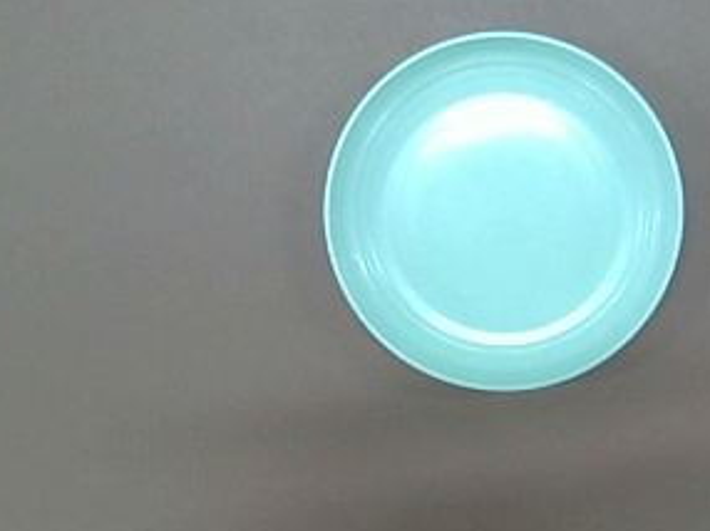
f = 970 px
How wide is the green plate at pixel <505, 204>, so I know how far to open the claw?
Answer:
~7.7 in
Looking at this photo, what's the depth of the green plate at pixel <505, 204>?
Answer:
~21.6 in
